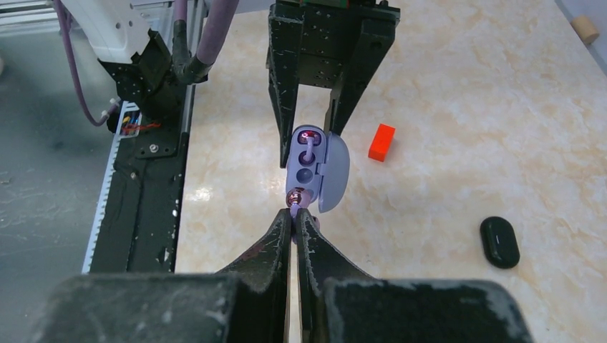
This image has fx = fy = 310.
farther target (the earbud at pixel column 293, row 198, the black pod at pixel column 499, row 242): The black pod.
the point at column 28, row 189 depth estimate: 0.494 m.
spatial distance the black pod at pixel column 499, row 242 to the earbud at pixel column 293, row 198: 0.347 m.
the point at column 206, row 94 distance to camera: 0.562 m.
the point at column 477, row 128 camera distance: 0.485 m.
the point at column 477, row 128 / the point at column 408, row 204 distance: 0.176 m.
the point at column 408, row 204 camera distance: 0.439 m.
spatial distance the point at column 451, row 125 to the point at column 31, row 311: 0.659 m.
